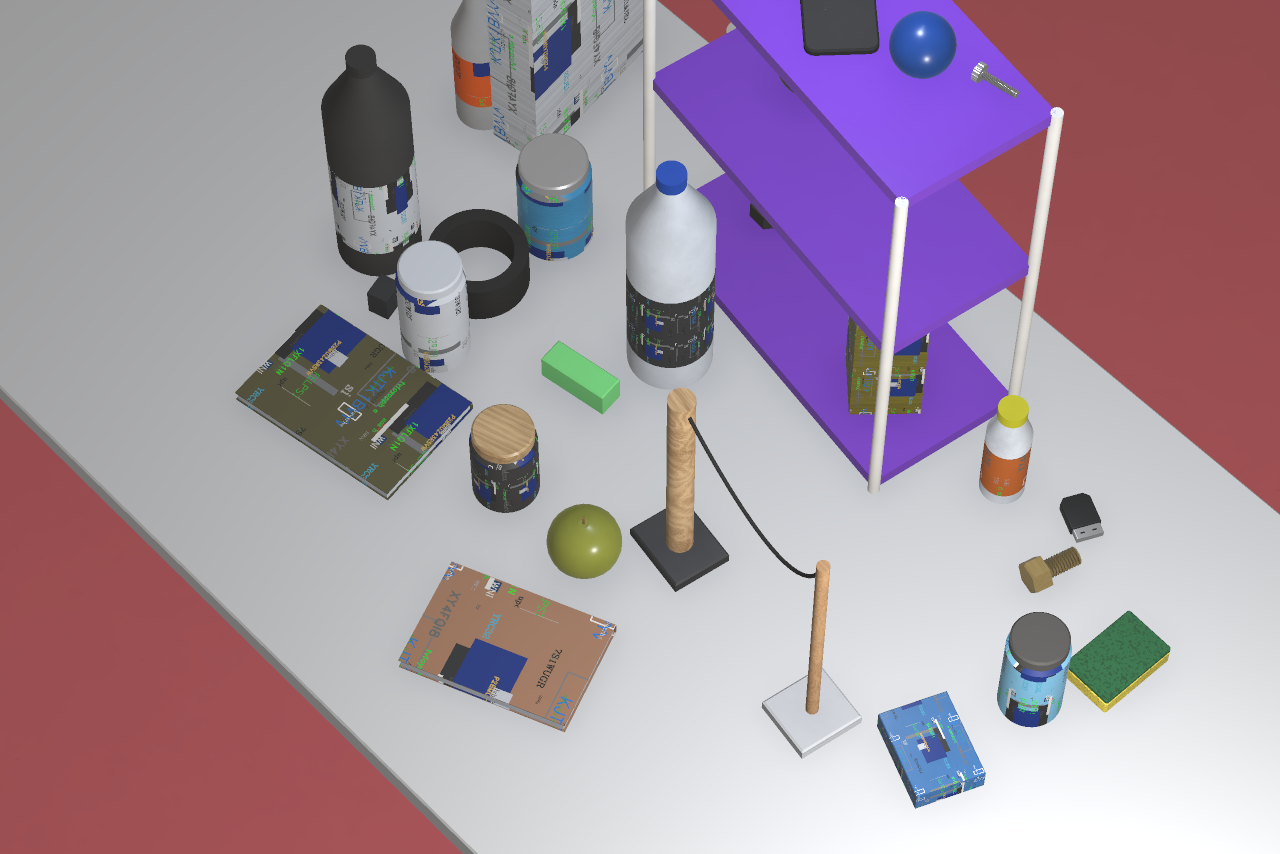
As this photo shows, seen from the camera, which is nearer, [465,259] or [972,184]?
[465,259]

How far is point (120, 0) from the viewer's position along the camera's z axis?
4.070 metres

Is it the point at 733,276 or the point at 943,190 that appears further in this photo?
the point at 733,276

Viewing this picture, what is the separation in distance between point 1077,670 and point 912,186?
0.550 m

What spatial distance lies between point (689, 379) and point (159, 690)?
38.58 inches

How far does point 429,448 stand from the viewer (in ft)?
12.296

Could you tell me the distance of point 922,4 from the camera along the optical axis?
344.2 cm

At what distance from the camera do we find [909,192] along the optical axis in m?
3.329

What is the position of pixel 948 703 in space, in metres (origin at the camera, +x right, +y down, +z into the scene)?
(0.294, 0.264, 3.577)

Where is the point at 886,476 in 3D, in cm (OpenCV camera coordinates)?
(24.5, 4.9, 373.3)

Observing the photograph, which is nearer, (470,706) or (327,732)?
(470,706)

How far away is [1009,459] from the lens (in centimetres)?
365.5

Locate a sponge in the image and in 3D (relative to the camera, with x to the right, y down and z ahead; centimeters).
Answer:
(1117, 661), at (45.9, 22.5, 360.3)

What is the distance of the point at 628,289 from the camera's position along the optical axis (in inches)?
145.67

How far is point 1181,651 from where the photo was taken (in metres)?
3.637

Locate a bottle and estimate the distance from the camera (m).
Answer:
(1006, 452), 3.645 m

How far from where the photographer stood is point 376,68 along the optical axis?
11.964 ft

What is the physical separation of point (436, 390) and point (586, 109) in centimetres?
39.1

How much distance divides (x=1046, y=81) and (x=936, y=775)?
1.630 meters
